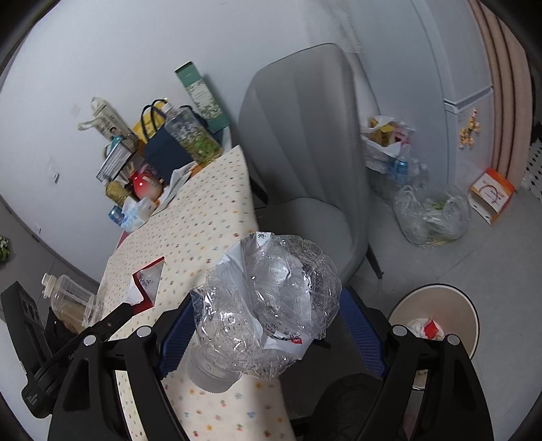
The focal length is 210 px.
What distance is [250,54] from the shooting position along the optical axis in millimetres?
717

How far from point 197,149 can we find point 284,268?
0.555 metres

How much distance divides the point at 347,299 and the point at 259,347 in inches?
1.93

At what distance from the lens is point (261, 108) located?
1.963ft

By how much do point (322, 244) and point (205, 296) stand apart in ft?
1.710

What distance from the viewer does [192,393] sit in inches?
6.49

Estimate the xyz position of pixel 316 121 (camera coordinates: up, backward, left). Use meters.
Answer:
(0.242, -0.465, -0.112)

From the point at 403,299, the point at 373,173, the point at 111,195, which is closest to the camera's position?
the point at 403,299

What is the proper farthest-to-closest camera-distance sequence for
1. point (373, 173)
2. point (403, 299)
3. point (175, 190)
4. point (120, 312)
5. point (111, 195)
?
point (373, 173)
point (111, 195)
point (175, 190)
point (403, 299)
point (120, 312)

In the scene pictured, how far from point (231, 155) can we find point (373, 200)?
0.916 m

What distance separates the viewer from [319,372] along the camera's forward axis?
69.9 centimetres

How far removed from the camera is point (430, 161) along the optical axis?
2.483 feet

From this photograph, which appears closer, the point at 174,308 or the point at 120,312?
the point at 120,312

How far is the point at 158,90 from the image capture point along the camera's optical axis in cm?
73.4

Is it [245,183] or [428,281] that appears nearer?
[245,183]

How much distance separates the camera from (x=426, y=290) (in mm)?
366

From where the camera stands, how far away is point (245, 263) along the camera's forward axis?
0.342 ft

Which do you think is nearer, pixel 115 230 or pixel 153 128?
pixel 153 128

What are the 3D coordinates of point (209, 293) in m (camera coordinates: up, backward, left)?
(-0.034, -0.092, 0.029)

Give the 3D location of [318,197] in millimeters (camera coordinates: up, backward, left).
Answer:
(79, -700, -160)

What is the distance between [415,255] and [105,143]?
64.17 inches

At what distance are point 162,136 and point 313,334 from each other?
2.322 feet

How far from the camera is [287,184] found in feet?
2.421
